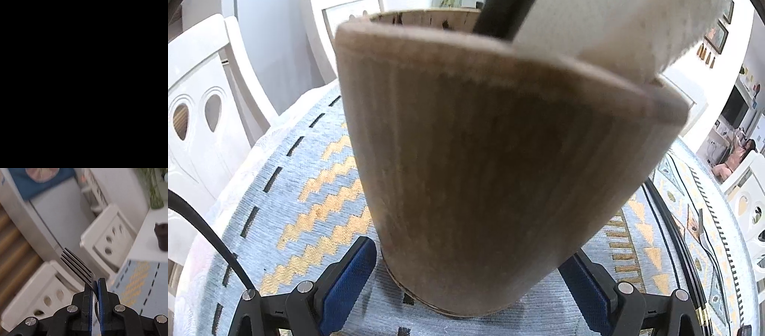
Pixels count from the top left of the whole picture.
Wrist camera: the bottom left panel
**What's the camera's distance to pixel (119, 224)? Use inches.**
29.1

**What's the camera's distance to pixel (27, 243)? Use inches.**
58.0

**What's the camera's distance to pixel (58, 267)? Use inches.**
22.7

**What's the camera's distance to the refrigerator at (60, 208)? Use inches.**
40.0

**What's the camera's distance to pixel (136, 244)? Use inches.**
24.4

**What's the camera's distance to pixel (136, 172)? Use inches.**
26.7

